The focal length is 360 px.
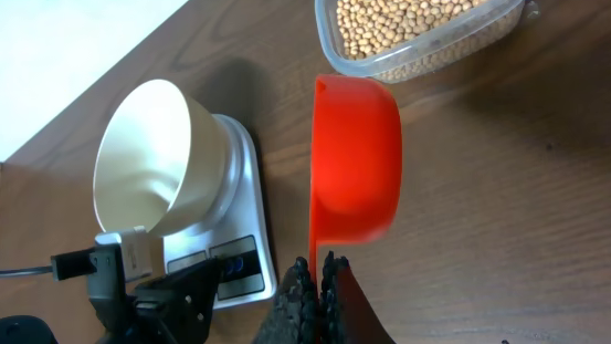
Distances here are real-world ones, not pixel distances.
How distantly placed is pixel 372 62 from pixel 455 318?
0.196 meters

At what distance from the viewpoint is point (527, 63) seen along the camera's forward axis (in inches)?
10.46

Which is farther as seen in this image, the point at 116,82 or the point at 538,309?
the point at 116,82

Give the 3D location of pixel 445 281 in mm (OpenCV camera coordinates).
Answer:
(106, 82, 270)

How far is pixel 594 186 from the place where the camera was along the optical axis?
0.753ft

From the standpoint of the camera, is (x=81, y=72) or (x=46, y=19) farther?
(x=81, y=72)

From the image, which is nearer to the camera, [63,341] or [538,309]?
[538,309]

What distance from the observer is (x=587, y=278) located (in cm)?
22.3

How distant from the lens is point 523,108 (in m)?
0.262

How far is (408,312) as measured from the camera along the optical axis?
11.07 inches

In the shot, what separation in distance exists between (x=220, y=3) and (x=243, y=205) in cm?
31.2

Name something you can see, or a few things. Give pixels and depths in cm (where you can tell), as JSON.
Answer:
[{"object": "red scoop", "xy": [357, 159]}, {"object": "tub", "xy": [422, 6], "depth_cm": 26.6}]

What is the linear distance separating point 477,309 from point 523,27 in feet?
0.709

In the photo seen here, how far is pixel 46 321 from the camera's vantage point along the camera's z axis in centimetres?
61.4

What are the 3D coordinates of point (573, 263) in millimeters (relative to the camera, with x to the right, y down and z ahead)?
(173, 59, 228)

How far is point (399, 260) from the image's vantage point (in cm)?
29.3

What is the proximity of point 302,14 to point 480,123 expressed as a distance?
9.52 inches

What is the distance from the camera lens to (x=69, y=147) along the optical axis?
2.325 feet
